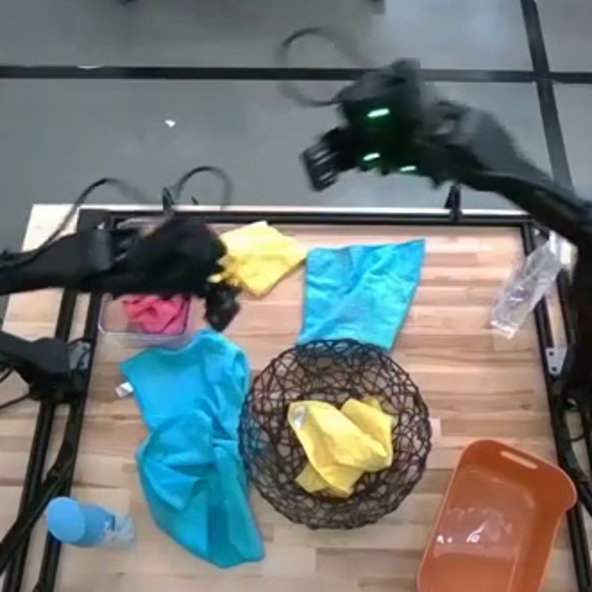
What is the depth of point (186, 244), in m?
0.70
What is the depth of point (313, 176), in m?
0.72
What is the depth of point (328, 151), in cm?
71.2
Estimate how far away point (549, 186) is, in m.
0.65
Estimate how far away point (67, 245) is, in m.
0.69
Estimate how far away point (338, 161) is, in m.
0.73
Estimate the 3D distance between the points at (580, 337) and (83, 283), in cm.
68.9
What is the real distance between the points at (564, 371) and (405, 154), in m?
0.48
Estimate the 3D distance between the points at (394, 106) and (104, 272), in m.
0.38
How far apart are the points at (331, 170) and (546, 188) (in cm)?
25.6
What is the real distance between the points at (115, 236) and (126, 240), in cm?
2.2
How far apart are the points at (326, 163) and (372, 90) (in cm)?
12.0
